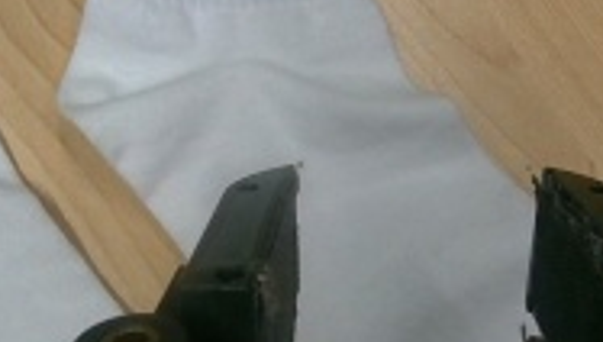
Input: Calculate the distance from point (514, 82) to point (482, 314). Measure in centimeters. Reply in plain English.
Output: That's roughly 6.7 cm.
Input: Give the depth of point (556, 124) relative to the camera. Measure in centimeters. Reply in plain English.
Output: It's about 19.7 cm away.
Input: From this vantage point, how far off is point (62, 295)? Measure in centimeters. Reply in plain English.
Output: About 17.2 cm from the camera.
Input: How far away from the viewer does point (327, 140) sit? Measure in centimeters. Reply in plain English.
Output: Approximately 19.0 cm.
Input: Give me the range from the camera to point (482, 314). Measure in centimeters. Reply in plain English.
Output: 18.1 cm, roughly.
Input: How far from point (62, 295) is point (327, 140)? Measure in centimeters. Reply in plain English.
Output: 7.7 cm or so.
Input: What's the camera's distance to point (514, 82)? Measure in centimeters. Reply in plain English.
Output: Maybe 19.9 cm.
